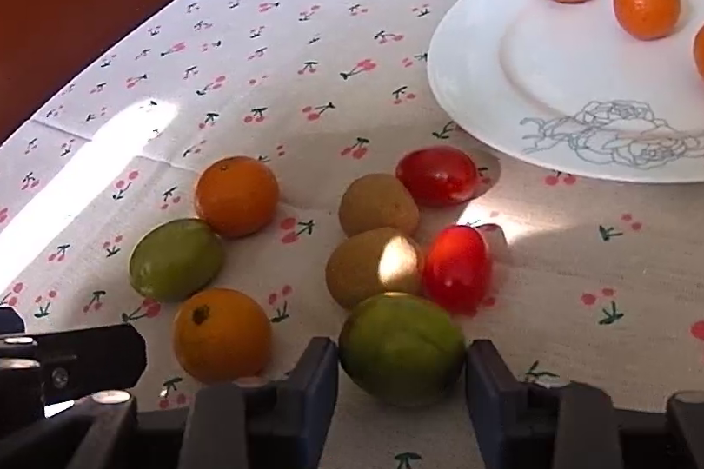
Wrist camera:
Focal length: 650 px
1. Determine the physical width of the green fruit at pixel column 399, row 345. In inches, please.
Width-wise, the green fruit at pixel column 399, row 345 comes in at 1.1in.
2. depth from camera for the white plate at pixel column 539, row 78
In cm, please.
The white plate at pixel column 539, row 78 appears at a camera distance of 26.0cm.
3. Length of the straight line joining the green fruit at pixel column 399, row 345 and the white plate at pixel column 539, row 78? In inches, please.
Going straight from the green fruit at pixel column 399, row 345 to the white plate at pixel column 539, row 78 covers 6.2in.
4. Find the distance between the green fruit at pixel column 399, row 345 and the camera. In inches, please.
The camera is separated from the green fruit at pixel column 399, row 345 by 5.5in.
